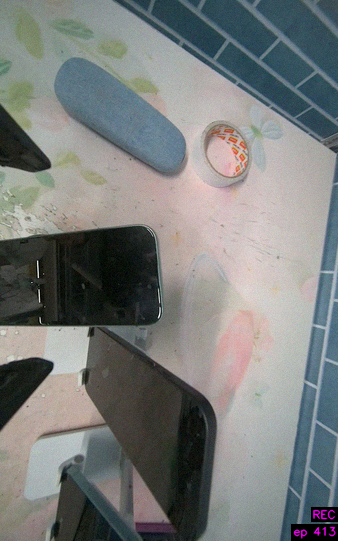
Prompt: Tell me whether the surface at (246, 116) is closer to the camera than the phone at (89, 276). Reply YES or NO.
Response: NO

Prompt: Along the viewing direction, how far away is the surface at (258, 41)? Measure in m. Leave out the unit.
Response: 0.320

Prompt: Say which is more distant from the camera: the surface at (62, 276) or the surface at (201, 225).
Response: surface at (201, 225)

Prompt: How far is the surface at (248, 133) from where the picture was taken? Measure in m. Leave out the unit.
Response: 0.341

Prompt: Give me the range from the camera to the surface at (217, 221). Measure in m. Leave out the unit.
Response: 0.316

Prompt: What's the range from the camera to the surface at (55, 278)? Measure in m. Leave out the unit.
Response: 0.139

